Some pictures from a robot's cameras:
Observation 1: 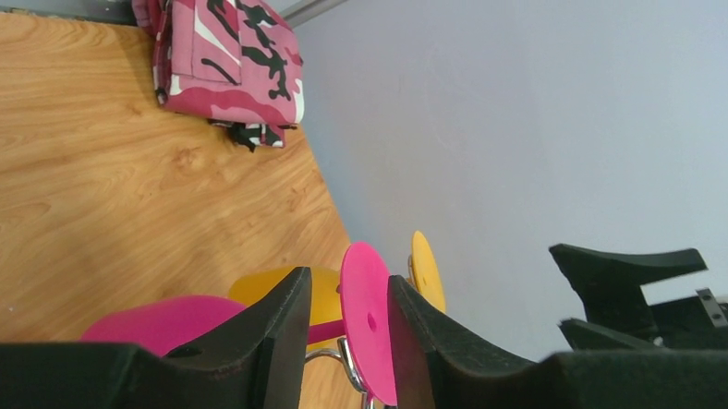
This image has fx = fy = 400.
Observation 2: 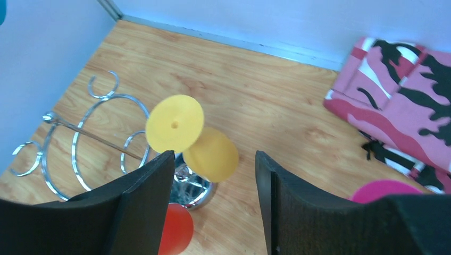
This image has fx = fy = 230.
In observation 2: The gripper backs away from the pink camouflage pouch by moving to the left.
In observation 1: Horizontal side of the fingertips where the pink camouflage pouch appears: left
